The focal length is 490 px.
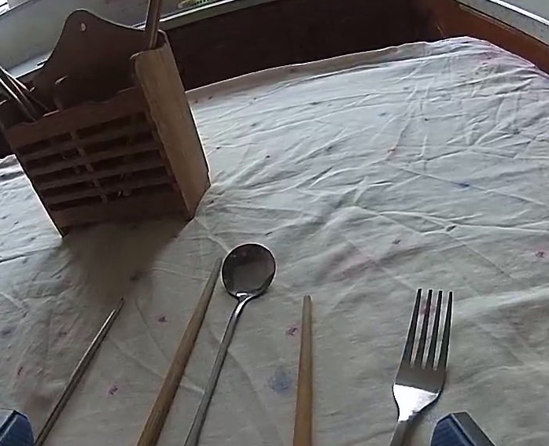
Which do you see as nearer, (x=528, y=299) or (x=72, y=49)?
(x=528, y=299)

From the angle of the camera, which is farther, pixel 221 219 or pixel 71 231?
pixel 71 231

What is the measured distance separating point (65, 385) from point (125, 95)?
20.6cm

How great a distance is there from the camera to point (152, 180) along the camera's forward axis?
0.375m

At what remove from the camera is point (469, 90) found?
1.566ft

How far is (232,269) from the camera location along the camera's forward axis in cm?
29.8

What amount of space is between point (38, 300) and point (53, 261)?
54 mm

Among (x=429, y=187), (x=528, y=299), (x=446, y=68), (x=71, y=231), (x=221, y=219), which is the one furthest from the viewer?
(x=446, y=68)

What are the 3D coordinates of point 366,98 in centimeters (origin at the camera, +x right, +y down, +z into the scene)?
(10.2, -13.7, 51.6)

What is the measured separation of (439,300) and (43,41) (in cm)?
208.9

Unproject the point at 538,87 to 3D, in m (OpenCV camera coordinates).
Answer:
(0.280, -0.148, 0.445)

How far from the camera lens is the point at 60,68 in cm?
39.2

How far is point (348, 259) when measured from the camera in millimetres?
300

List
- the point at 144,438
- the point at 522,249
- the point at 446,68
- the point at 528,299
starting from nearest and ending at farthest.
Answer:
the point at 144,438, the point at 528,299, the point at 522,249, the point at 446,68

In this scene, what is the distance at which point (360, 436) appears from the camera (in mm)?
195

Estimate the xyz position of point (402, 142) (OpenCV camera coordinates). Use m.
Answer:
(0.112, -0.071, 0.410)

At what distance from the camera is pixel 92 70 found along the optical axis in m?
0.386

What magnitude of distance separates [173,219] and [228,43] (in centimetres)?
106.4

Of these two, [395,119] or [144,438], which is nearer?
[144,438]

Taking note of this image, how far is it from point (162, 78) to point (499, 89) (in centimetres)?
34.2

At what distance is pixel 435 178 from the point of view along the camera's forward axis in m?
0.353

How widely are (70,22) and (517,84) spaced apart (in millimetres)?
445

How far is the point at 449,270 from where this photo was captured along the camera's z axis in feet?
0.881
